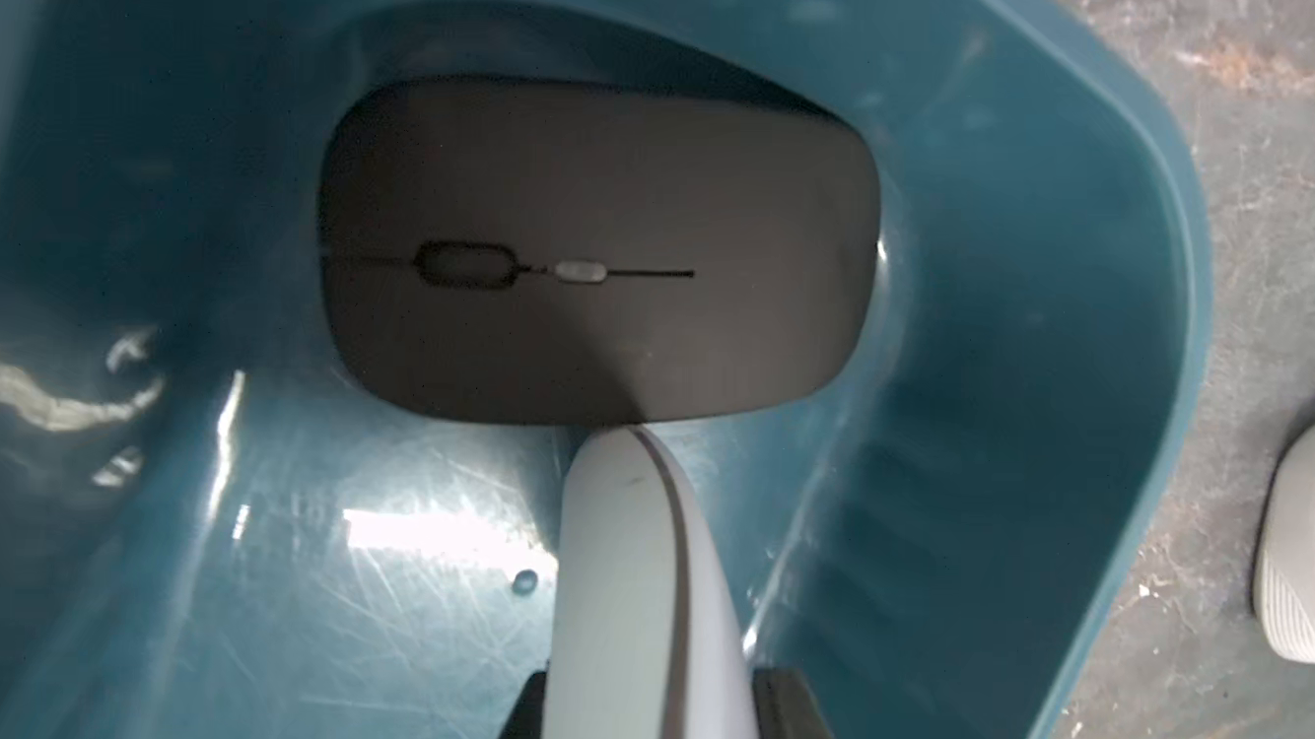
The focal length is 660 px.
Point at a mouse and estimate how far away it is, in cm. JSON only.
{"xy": [652, 690], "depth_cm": 6.9}
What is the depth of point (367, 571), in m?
0.14
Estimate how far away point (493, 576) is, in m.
0.15
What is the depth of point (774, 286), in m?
0.13
